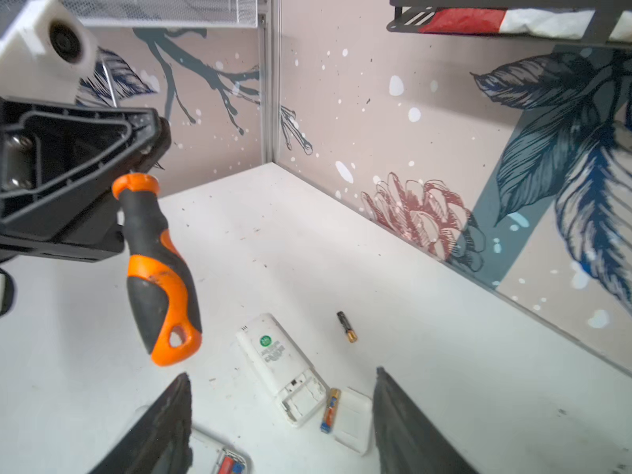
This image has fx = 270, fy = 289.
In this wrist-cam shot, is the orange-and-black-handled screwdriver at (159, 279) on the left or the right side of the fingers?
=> left
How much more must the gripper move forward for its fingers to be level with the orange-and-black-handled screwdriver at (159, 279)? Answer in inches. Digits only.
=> 1
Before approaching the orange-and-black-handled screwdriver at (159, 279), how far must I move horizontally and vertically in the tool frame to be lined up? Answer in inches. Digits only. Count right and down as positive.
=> (-2, -1)
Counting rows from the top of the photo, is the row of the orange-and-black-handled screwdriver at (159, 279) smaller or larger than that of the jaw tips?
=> smaller
